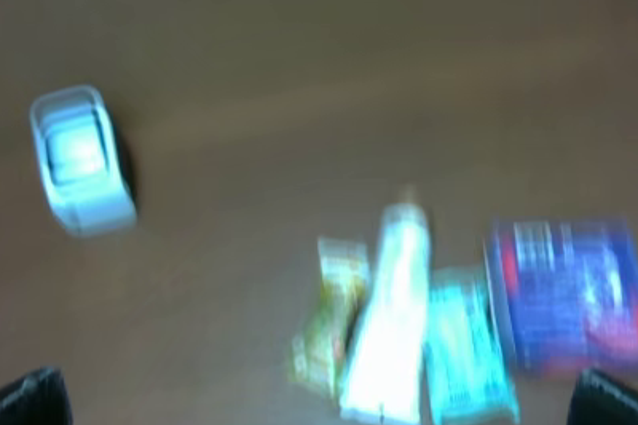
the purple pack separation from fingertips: 43 cm
